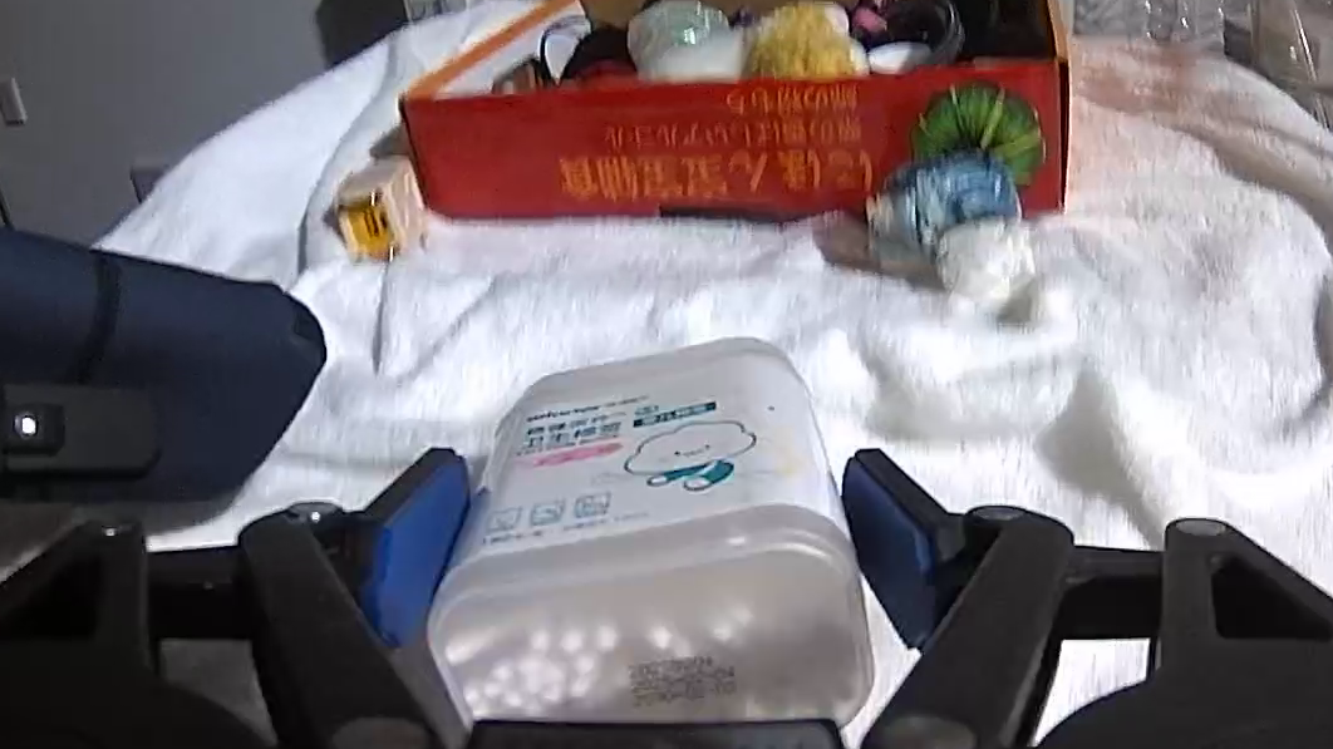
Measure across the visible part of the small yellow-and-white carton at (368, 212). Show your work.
Actual size: about 4.6 cm
Opposite edges: (334, 223), (421, 197)
Apparent size = sqrt((421 - 334)^2 + (223 - 197)^2) = 91 px
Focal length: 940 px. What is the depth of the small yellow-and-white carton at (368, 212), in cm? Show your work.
Distance from the camera = focal length * actual size / apparent size = 940 * 4.6 / 91 = 47.5 cm
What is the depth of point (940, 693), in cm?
6.1
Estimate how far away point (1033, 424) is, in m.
0.252
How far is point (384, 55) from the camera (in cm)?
60.8
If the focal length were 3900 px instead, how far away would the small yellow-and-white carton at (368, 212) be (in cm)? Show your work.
Distance from the camera = focal length * actual size / apparent size = 3900 * 4.6 / 91 = 197.1 cm
